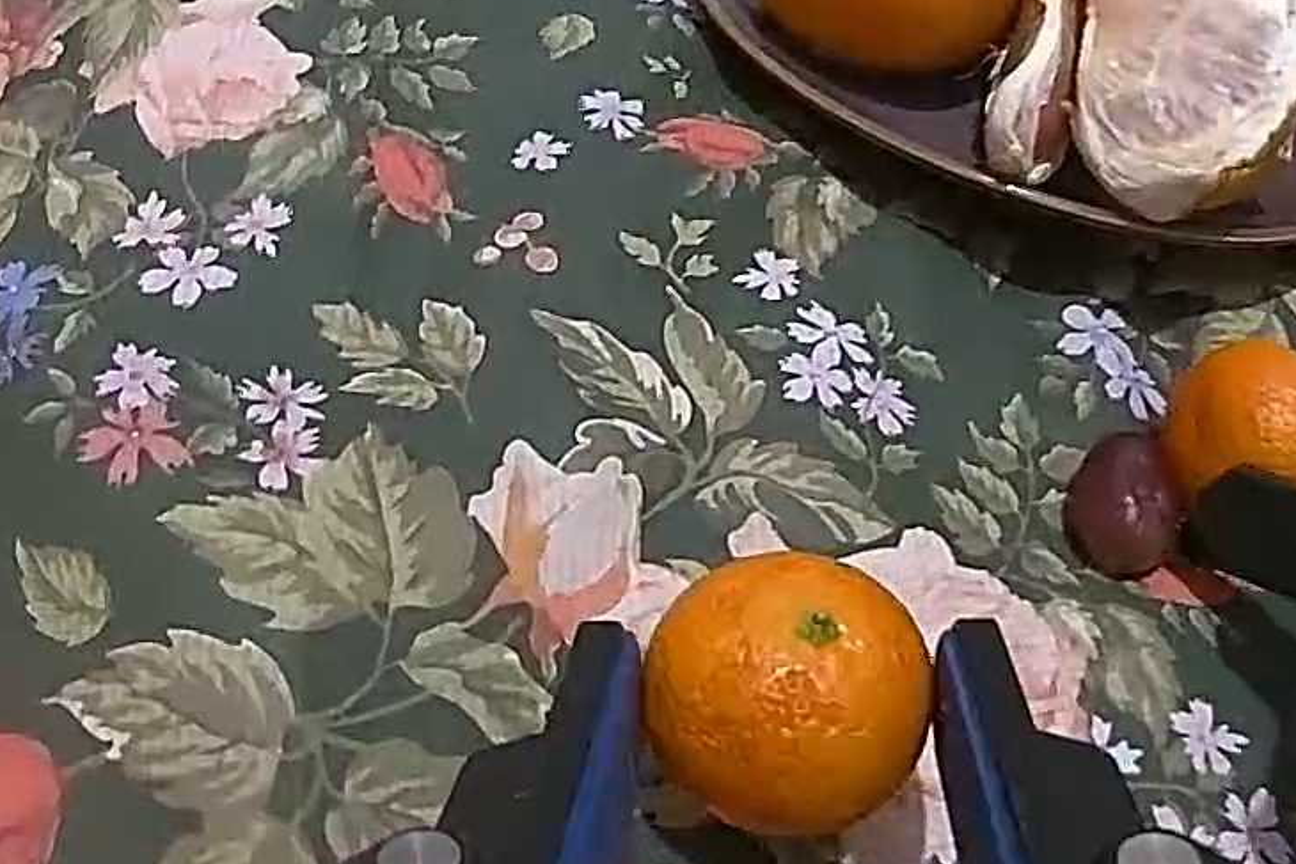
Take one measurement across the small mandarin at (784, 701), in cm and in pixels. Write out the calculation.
True size ≈ 3.3 cm
Edge pixels: (758, 836), (814, 554)
Size in pixels = √((814 − 758)² + (836 − 554)²) = 288 px
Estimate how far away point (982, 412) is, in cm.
19.7
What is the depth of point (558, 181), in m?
0.200
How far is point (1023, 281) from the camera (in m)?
0.224
